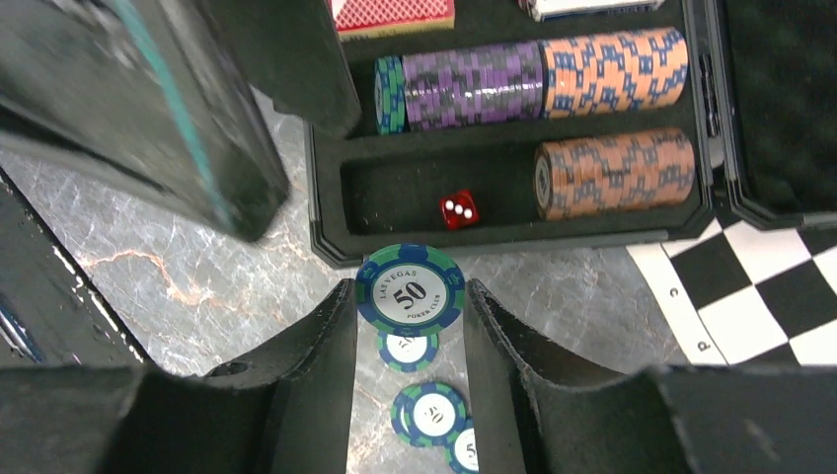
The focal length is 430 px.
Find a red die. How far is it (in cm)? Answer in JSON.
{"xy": [457, 206], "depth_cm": 22.6}
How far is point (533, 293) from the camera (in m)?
0.27
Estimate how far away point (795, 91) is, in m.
0.21
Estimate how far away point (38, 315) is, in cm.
31.2
